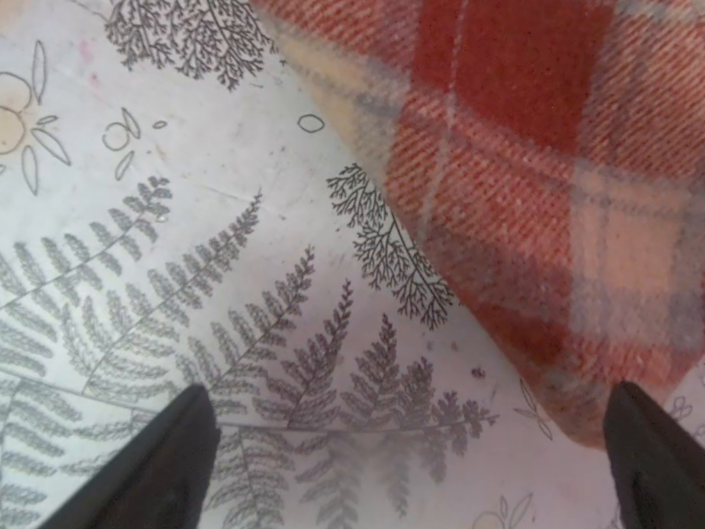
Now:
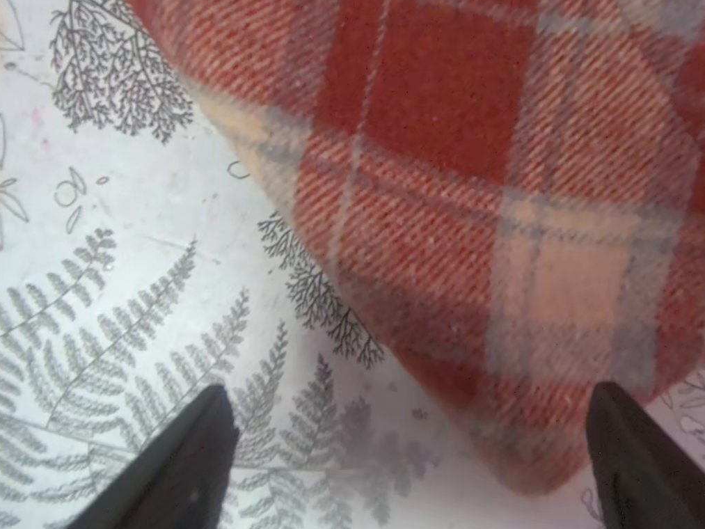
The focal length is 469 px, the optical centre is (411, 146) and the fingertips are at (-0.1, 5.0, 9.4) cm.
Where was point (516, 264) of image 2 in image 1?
[589, 230]
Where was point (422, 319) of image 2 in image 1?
[513, 277]
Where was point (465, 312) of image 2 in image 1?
[552, 273]
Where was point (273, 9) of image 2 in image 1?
out of view
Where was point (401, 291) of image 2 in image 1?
[494, 249]
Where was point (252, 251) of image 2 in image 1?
[319, 208]
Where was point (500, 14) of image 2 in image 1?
out of view
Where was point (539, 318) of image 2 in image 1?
[613, 282]
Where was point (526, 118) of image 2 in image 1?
[596, 94]
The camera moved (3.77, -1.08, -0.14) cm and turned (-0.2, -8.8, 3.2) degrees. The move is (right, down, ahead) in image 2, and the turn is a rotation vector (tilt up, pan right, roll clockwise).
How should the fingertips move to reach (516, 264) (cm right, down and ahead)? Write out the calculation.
In image 1: (589, 230)
Lens distortion: small
With the camera's turn undone = (589, 230) rotated by (0.2, 8.8, -3.2) degrees = (682, 222)
Parallax in x = 682 - 516 = 166 px
Pixels from centre = 682 - 411 = 271 px
Depth = (focal length * move right - pixels from centre * move ahead) / parallax = (469 * 3.77 - 271 * (-0.14)) / 166 = (1768.13 - (-37.94)) / 166 = 1806.07 / 166 = 10.9 cm
Right of the camera = (x - centre x) * depth / focal length = (516 - 411) * 10.9 / 469 = 2.4 cm
Down from the camera = (y - centre y) * depth / focal length = (264 - 146) * 10.9 / 469 = 2.7 cm
Offset = (right, down, depth) - fingertips = (2.4, 2.7, 10.9) - (-0.1, 5.0, 9.4) = (2.5, -2.3, 1.5) cm
Would closing now pinch that exact spot? no
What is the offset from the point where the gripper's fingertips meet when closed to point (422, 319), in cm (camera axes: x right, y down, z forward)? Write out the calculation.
In image 1: (513, 277)
Lens distortion: small
With the camera's turn undone = (513, 277) rotated by (0.2, 8.8, -3.2) degrees = (599, 273)
Parallax in x = 599 - 422 = 177 px
Pixels from centre = 599 - 411 = 188 px
Depth = (focal length * move right - pixels from centre * move ahead) / parallax = (469 * 3.77 - 188 * (-0.14)) / 177 = (1768.13 - (-26.32)) / 177 = 1794.45 / 177 = 10.1 cm
Right of the camera: about 0.2 cm
Down from the camera: about 3.5 cm
Offset = (right, down, depth) - fingertips = (0.2, 3.5, 10.1) - (-0.1, 5.0, 9.4) = (0.3, -1.5, 0.7) cm
Would closing now pinch that exact spot? maybe
